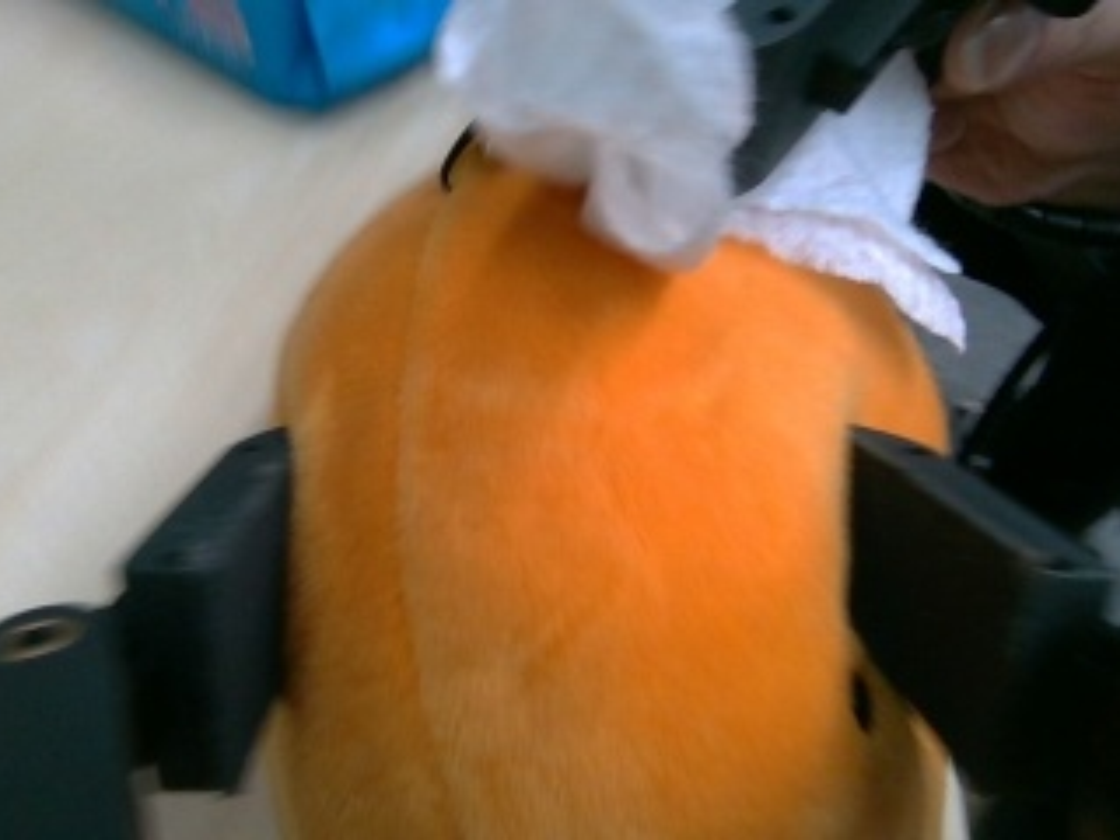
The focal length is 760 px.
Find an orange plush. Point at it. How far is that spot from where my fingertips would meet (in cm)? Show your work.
Where the fingertips would meet: pixel (568, 471), depth: about 11.4 cm
Orange plush: pixel (579, 666), depth: about 6.9 cm
Ahead = object depth - fingertip depth = 6.9 - 11.4 = -4.5 cm
Right of the fingertips: about -0.3 cm
Down from the fingertips: about 1.5 cm
Distance = sqrt(ahead^2 + right^2 + down^2) = sqrt((-4.5)^2 + (-0.3)^2 + 1.5^2) = 4.8 cm
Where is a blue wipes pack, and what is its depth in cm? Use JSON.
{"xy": [309, 50], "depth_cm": 25.3}
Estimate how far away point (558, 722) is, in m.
0.067
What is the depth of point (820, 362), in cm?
8.9
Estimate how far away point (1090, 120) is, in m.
0.167
